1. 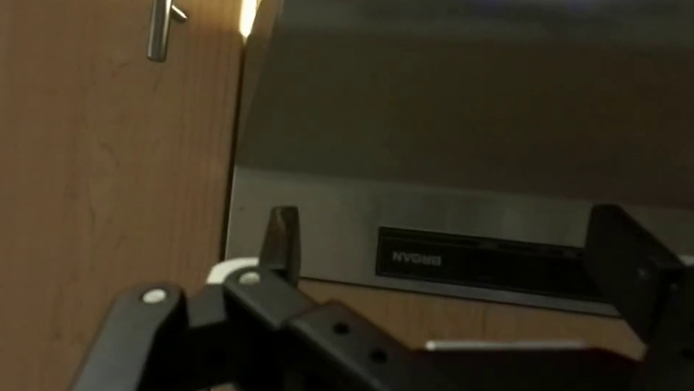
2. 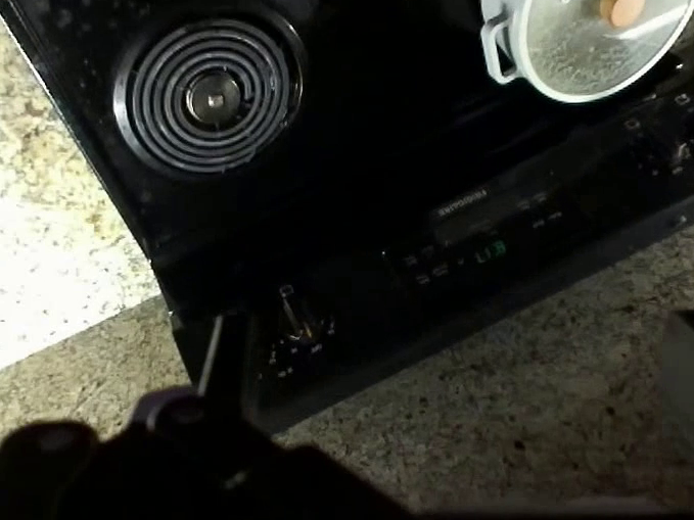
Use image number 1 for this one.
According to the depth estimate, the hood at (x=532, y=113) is 231 mm from the camera.
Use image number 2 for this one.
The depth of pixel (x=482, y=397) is 894 mm.
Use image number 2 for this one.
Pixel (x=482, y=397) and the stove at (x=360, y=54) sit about 423 mm from each other.
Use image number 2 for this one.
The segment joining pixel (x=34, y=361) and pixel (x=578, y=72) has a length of 802 mm.
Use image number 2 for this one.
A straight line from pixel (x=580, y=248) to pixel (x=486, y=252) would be 115 mm long.
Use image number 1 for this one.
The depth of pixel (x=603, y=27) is 180 mm.
